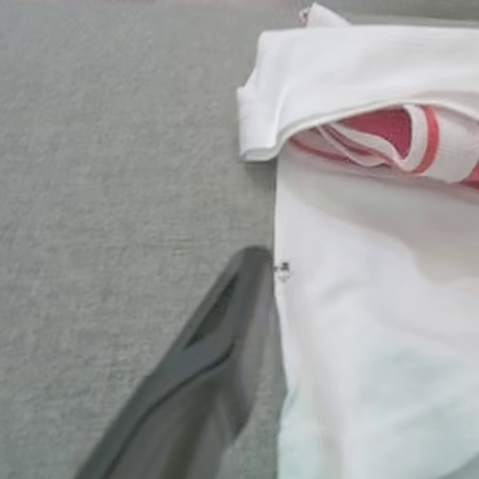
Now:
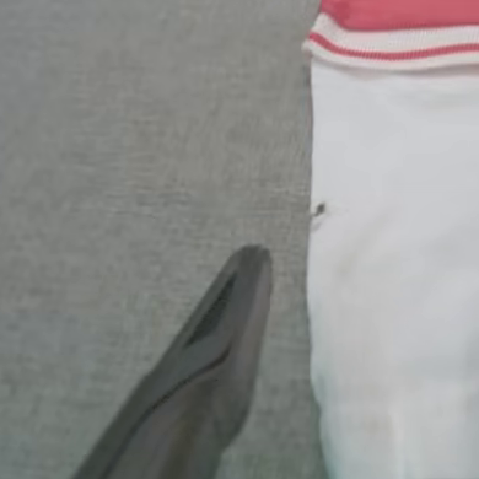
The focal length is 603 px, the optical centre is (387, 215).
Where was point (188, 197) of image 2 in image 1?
out of view
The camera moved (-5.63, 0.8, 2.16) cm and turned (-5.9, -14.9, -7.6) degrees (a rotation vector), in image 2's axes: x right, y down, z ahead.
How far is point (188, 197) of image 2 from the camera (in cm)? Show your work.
Same point in image 1: out of view, so can't triangulate
Depth by eye ≈ 14.1 cm
